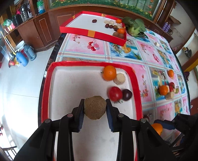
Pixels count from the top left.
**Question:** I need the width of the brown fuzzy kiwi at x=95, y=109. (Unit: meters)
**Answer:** 0.030

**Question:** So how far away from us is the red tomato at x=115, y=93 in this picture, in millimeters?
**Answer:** 149

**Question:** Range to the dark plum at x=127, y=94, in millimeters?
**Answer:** 156

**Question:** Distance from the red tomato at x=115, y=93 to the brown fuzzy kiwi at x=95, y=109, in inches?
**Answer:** 2.6

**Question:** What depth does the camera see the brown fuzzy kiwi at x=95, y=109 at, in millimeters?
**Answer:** 98

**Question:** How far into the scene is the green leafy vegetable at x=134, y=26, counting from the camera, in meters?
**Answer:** 0.250

